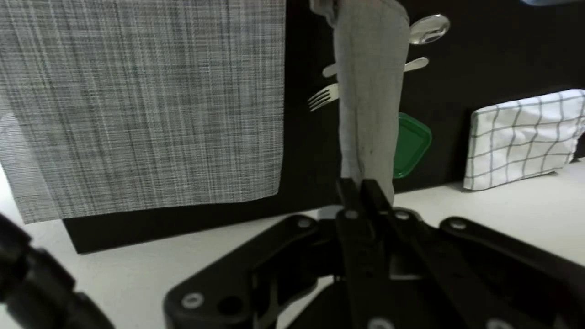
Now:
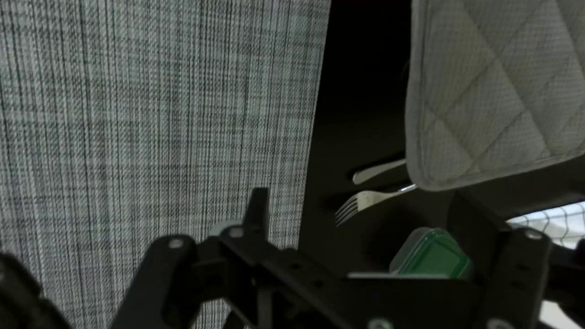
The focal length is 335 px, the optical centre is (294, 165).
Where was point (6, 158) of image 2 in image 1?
[75, 64]
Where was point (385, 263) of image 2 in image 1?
hidden
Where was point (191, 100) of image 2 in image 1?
[186, 15]
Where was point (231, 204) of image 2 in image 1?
[227, 95]
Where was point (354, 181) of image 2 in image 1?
[324, 74]
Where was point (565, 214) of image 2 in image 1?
[538, 102]
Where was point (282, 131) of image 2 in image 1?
[259, 36]
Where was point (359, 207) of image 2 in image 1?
[332, 97]
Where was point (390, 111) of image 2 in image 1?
hidden
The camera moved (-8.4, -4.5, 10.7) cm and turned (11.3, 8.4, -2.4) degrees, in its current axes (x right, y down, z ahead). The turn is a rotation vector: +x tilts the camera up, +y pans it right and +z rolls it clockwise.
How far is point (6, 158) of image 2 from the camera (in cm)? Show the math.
In image 1: (75, 64)
Lens distortion: small
Without the rotation = (75, 64) rotated by (-11.3, -8.4, 2.4) degrees = (13, 115)
Parallax in y = 115 - 158 = -43 px
Pixels from centre = 115 - 165 = -50 px
Depth = (focal length * move down - pixels from centre * move ahead) / parallax = (335 * (-4.5) - (-50) * 10.7) / (-43) = (-1507.5 - (-535)) / (-43) = -972.5 / (-43) = 22.6 cm
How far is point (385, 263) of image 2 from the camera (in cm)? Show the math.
In image 1: hidden, so can't triangulate
Depth ~ 40.2 cm
